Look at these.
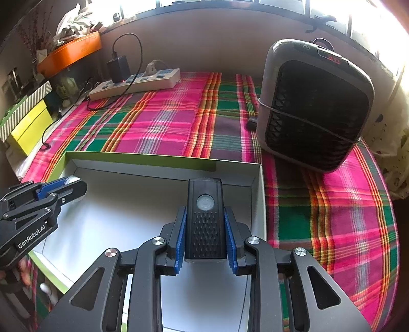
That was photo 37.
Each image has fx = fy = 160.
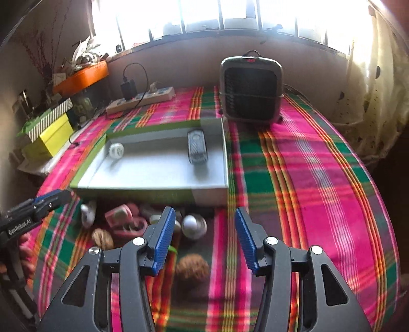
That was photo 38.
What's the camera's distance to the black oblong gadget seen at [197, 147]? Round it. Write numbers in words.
twenty-two centimetres

